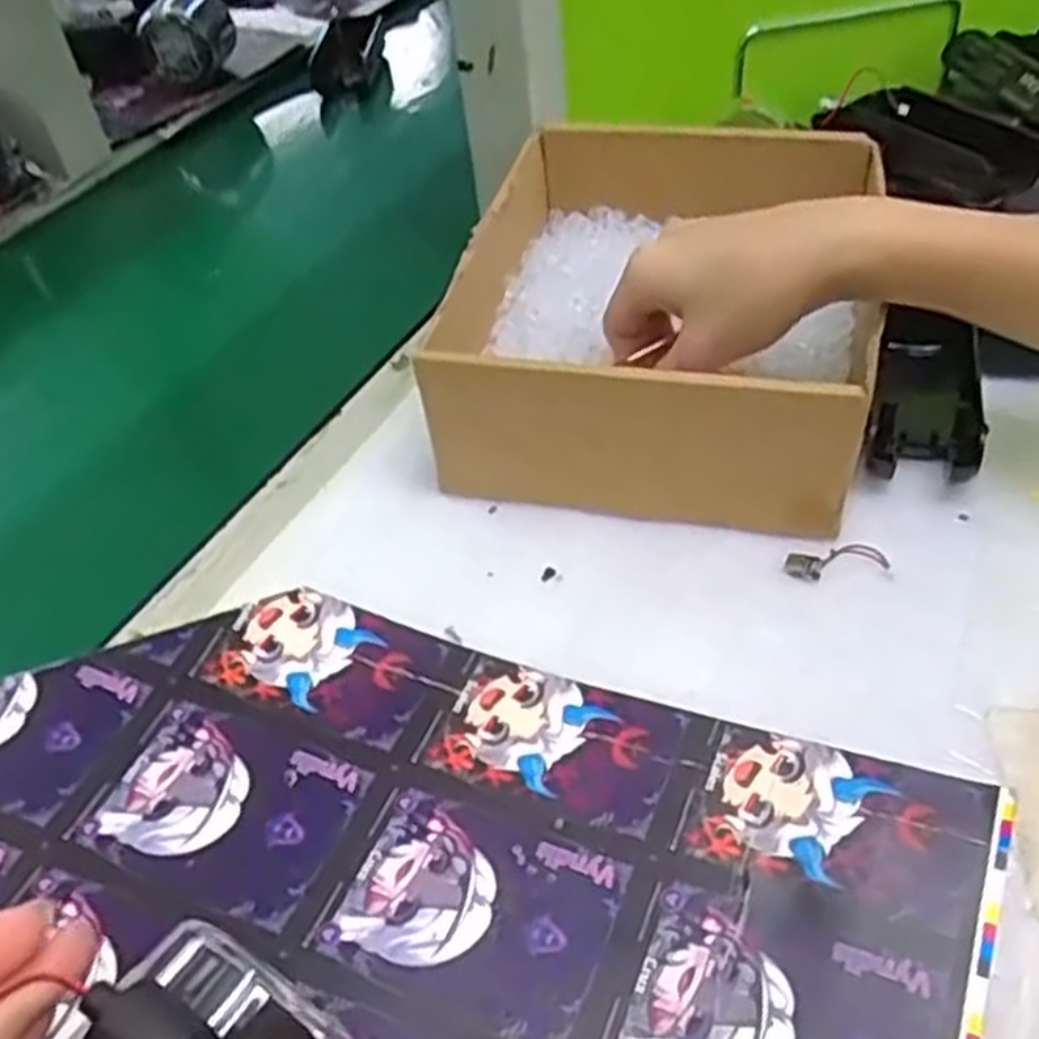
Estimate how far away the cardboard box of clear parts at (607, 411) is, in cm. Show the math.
Endpoints: (412, 354), (877, 354)
Actual size ≈ 21.0 cm
Size in pixels = 877 - 412 = 465 px
Focal length ≈ 970 px
Distance = focal length * actual size / size in pixels = 970 * 21.0 / 465 = 43.8 cm
